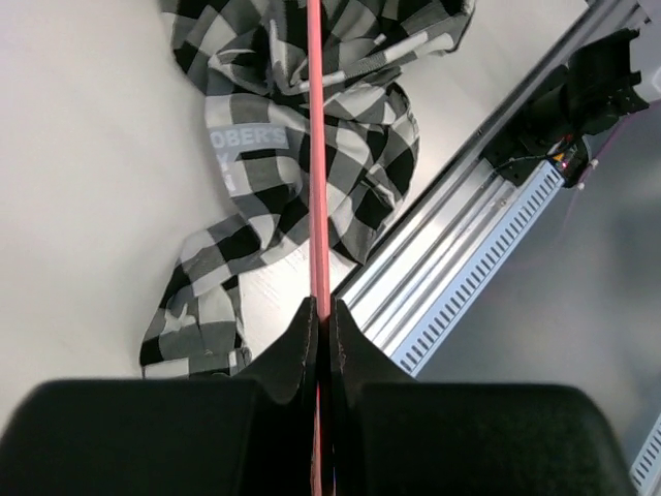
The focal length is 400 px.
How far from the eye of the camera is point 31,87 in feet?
1.25

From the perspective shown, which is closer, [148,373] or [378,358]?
[378,358]

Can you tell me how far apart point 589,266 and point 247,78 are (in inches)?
20.08

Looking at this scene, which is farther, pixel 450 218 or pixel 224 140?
pixel 450 218

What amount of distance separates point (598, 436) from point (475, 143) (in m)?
0.54

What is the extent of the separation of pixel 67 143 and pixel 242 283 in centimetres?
21.6

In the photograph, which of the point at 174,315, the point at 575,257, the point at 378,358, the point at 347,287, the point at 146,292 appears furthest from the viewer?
the point at 575,257

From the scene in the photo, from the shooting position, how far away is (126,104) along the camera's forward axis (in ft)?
1.33

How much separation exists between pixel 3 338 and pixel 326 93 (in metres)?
0.37

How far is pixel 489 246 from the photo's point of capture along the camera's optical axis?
514 mm

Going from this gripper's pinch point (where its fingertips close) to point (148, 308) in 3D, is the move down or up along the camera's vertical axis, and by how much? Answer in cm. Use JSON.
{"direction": "down", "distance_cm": 3.6}

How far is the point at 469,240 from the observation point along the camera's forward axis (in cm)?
50.6

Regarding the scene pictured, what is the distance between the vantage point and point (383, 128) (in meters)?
0.45

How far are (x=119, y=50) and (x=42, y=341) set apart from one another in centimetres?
29.6

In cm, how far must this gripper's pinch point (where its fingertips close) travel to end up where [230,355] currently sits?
28.5

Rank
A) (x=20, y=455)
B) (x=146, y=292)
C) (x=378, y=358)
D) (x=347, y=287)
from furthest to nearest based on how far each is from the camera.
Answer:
(x=347, y=287) > (x=146, y=292) > (x=378, y=358) > (x=20, y=455)

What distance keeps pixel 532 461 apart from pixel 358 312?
0.43m

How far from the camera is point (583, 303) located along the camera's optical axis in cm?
54.9

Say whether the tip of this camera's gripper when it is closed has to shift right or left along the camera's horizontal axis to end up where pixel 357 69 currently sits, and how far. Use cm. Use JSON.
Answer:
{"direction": "right", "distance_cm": 2.7}

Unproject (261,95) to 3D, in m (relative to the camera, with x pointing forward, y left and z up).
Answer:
(0.393, 0.069, 0.153)

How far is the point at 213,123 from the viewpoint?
1.280 ft

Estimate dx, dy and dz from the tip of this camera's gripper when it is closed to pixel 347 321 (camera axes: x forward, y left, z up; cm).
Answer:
(-3.6, -0.6, 0.0)

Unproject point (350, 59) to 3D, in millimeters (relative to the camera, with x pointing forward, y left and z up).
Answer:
(403, -19, 194)

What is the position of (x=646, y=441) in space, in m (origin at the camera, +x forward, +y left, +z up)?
(0.559, -0.440, -0.266)

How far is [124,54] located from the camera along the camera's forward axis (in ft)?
1.34

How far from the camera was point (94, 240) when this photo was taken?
1.264 feet

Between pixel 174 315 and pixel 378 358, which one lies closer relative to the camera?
pixel 378 358
